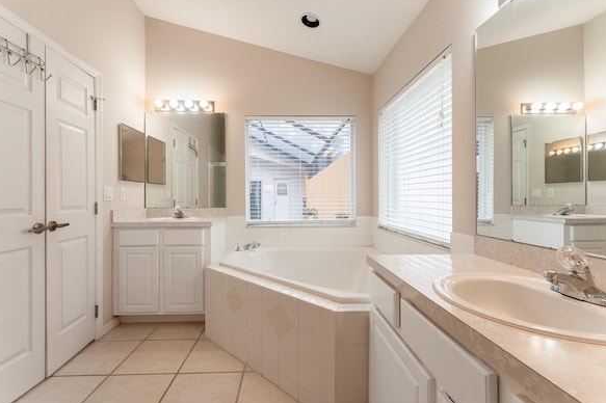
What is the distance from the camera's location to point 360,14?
2.08 metres

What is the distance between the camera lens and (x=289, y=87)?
2.92 m

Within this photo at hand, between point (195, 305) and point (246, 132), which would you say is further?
point (246, 132)

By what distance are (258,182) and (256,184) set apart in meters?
0.03

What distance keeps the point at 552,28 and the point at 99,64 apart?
9.23 feet

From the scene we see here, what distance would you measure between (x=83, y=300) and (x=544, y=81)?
2920mm

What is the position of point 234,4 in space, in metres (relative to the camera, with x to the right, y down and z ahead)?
(-0.61, -1.73, 2.31)

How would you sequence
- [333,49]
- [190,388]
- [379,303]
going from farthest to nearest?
[333,49] > [190,388] > [379,303]

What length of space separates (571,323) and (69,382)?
2.41 meters

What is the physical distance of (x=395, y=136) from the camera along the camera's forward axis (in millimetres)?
2491

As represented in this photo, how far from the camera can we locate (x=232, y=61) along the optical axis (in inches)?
113

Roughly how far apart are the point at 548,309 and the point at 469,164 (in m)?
0.82

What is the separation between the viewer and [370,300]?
136 cm

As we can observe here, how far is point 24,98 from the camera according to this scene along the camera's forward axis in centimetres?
145

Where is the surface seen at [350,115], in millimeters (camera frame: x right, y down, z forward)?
(521, -948, 2976)

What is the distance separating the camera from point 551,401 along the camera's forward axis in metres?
0.43

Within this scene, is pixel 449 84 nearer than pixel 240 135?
Yes

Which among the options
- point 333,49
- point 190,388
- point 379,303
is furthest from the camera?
point 333,49

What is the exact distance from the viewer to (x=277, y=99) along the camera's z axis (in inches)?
115

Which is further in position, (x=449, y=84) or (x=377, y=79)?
(x=377, y=79)

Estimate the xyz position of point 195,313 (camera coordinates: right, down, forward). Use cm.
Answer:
(-92, 95, 228)

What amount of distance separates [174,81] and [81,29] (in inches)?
38.1

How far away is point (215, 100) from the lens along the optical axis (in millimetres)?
2894
